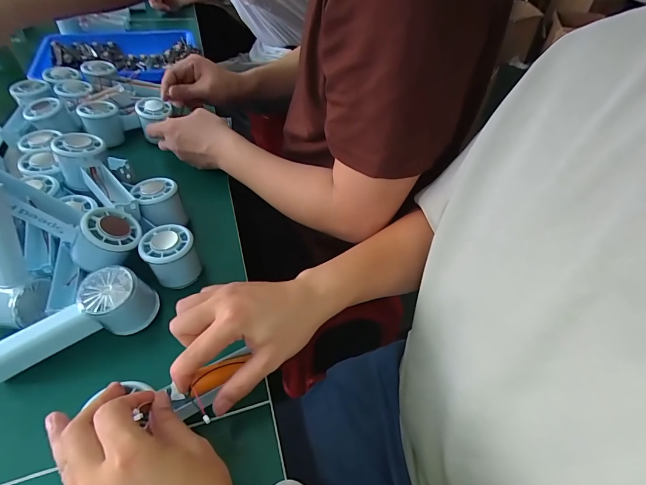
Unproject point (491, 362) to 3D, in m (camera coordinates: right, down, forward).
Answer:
(0.131, 0.093, 0.253)

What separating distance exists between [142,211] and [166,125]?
0.156 metres

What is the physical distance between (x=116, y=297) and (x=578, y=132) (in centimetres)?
41.5

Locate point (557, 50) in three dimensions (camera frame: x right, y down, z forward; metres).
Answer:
(0.167, -0.136, 0.235)

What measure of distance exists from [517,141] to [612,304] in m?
0.133

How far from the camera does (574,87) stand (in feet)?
0.719

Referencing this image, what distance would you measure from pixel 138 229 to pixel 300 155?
26.6 centimetres

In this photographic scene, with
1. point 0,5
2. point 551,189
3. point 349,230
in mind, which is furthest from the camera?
point 0,5

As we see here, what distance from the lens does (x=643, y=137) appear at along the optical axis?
171 millimetres

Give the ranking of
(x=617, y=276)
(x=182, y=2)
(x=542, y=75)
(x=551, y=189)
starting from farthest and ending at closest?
(x=182, y=2), (x=542, y=75), (x=551, y=189), (x=617, y=276)

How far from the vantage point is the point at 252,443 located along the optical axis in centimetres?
31.1

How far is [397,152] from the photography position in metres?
0.349

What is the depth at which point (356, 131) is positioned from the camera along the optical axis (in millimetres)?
355

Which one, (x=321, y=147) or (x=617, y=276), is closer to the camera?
(x=617, y=276)

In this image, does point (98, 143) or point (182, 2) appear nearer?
point (98, 143)

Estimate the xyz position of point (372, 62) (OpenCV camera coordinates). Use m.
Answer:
(0.046, -0.162, 0.312)

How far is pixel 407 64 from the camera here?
0.299 meters

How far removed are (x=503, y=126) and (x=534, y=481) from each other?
0.256m

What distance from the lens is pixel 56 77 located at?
0.637 metres

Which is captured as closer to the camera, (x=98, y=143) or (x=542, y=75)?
(x=542, y=75)

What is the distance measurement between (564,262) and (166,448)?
27.8 cm

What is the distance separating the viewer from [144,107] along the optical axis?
584mm

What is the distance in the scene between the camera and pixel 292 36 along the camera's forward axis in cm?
105.6
